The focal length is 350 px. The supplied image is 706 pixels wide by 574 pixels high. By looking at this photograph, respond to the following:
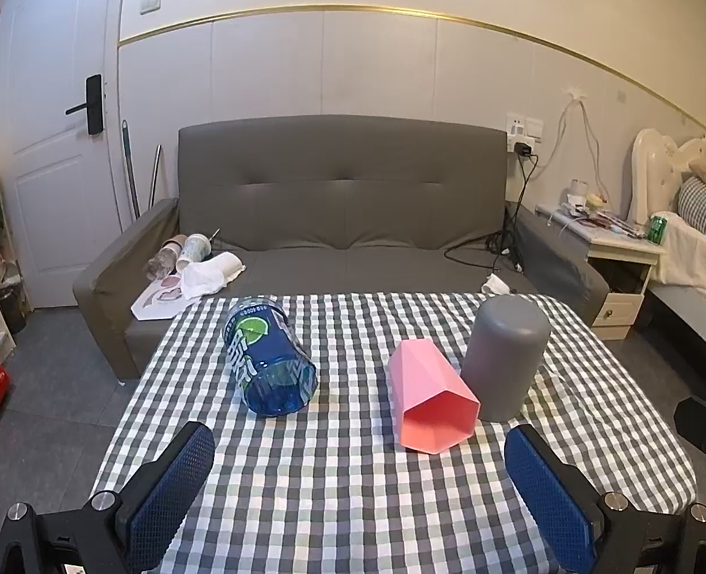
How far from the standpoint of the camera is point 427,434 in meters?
0.272

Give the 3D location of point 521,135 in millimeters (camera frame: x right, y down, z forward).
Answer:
(651, -616, 1194)

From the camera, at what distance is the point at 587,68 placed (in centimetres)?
105.0

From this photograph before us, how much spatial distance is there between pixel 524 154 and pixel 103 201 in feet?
5.576

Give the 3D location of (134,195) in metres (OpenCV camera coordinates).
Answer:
(-0.795, -0.355, 1.091)

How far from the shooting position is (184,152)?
1.078 meters

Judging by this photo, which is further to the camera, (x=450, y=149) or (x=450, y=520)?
(x=450, y=149)

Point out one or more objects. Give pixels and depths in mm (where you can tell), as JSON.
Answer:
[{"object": "grey sofa", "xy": [343, 219], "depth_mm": 1178}, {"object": "pink faceted cup", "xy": [432, 400]}, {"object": "checked table", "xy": [349, 513], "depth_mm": 216}, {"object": "nightstand", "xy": [619, 259]}, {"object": "blue clear cup", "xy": [268, 363]}, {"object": "grey cup", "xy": [507, 363], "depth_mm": 267}]

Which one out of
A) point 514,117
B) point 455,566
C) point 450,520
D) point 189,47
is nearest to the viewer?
point 455,566

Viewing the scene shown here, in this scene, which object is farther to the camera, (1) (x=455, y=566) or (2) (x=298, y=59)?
(2) (x=298, y=59)

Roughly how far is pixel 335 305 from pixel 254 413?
0.204 m

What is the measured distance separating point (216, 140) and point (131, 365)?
76.8 centimetres

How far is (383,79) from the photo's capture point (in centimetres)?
110.7

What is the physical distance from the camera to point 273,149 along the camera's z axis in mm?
1103

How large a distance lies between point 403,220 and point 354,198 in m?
0.181

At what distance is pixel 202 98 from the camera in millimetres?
1084

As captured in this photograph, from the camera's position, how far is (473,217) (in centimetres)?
119.8

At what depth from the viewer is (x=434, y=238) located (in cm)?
121.1
